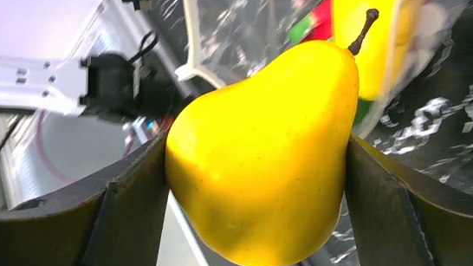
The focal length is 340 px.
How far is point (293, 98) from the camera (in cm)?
11.9
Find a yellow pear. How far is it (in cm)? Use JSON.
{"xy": [255, 149], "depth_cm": 11.3}
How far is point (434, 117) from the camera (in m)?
0.34
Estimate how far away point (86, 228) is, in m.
0.07
